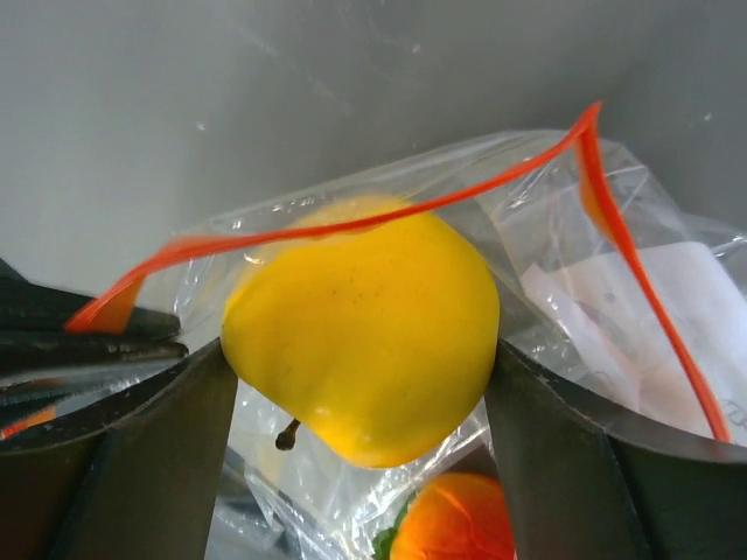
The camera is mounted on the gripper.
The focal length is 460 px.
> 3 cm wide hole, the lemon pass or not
no
